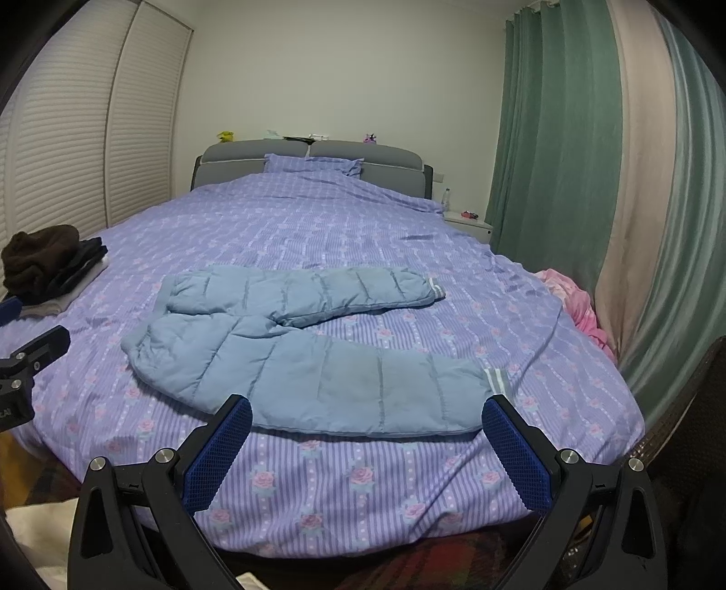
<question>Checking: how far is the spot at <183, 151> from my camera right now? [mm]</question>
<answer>1863 mm</answer>
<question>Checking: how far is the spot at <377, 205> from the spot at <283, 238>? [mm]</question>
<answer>906 mm</answer>
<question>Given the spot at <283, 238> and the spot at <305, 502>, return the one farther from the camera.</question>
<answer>The spot at <283, 238></answer>
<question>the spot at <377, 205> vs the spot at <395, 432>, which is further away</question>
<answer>The spot at <377, 205></answer>
